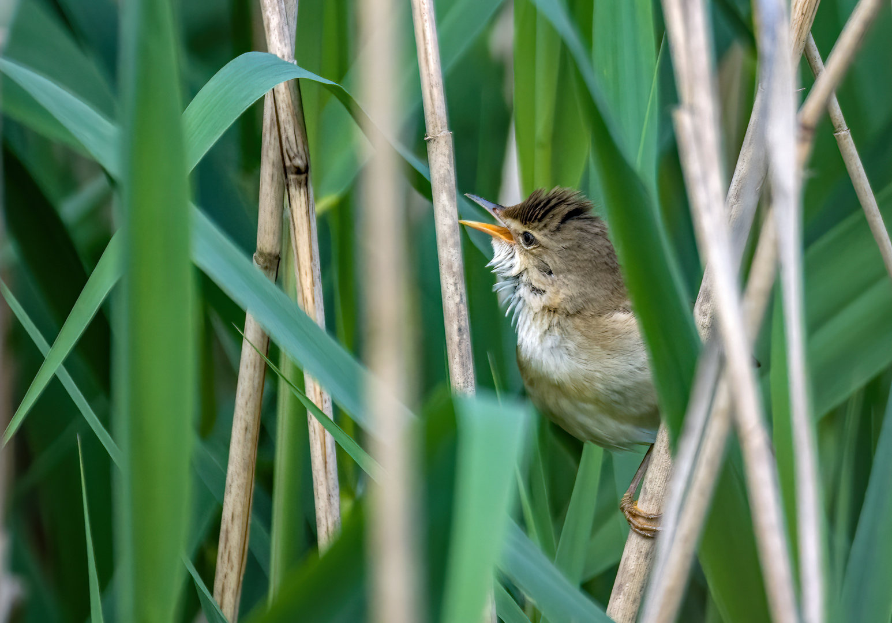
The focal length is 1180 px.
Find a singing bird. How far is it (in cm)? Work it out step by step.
Position in the image: (573, 326)
Opposite edges: (528, 198), (653, 535)
Apparent size = √((653 - 528)² + (535 - 198)²) = 359 px
Physical size ≈ 6.7 cm
Depth = focal length · physical size / apparent size = 1180 · 6.7 / 359 = 22.0 cm
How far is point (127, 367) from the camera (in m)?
0.12
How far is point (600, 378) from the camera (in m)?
0.21
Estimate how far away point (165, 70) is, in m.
0.12
